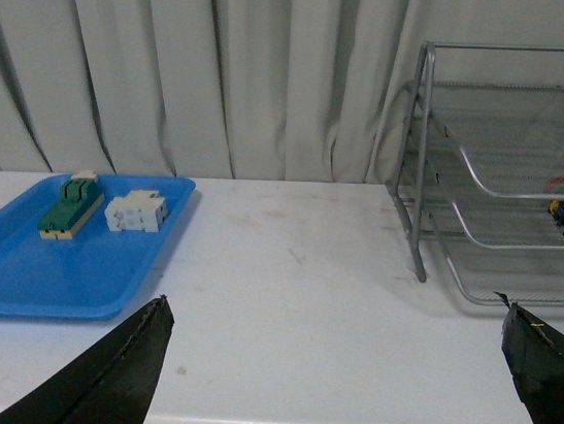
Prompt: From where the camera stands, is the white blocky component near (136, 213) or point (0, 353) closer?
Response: Point (0, 353).

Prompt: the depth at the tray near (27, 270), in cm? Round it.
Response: About 53 centimeters.

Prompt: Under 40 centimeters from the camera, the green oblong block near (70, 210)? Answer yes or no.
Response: No.

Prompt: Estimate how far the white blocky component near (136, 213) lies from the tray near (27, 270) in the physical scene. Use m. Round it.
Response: About 0.15 meters.

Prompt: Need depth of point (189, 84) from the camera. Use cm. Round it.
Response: About 65 centimeters.

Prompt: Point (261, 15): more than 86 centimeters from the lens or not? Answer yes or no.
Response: No.

